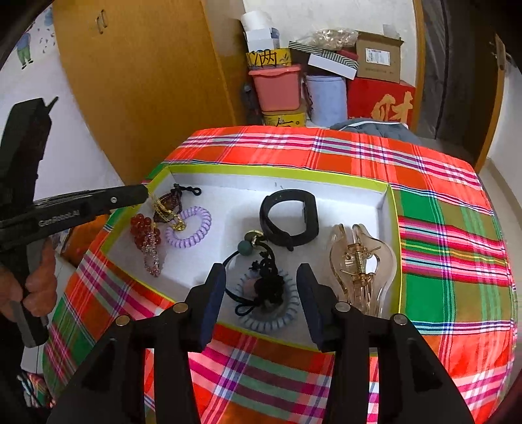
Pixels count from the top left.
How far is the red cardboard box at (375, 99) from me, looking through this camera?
0.752 m from the camera.
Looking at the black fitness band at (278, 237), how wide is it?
roughly 0.052 m
